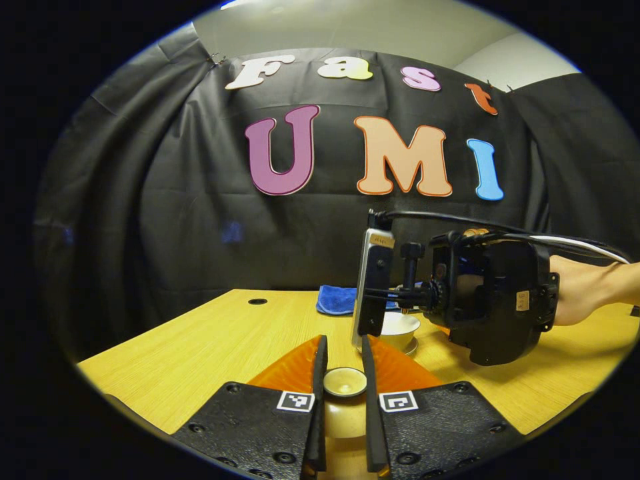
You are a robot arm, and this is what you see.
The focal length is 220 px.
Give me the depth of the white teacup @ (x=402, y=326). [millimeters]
Close to 256 millimeters.
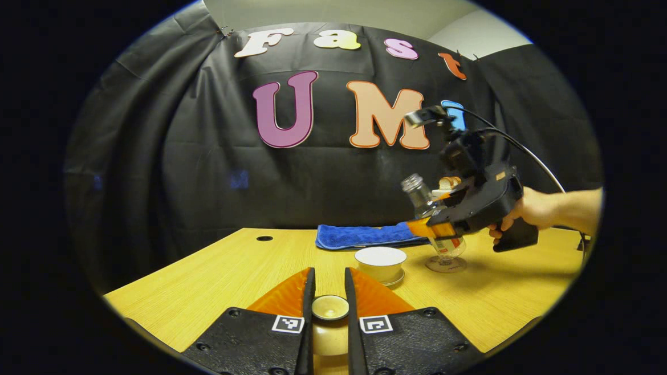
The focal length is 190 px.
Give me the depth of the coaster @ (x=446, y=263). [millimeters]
Close to 294 millimeters.
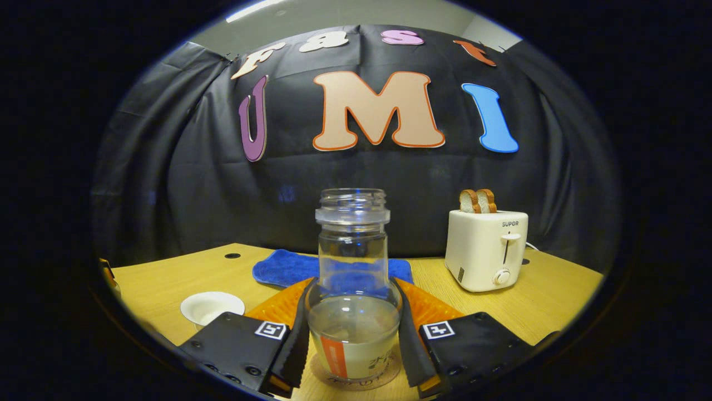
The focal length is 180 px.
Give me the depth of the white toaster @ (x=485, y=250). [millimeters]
Close to 234 millimeters.
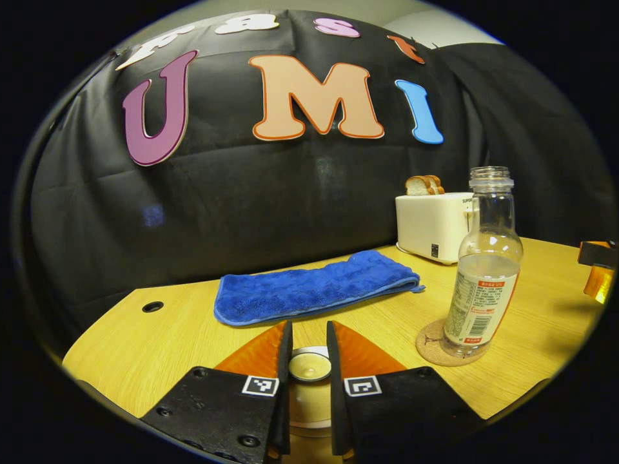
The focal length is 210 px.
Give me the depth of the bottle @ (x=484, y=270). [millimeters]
Close to 109 millimeters.
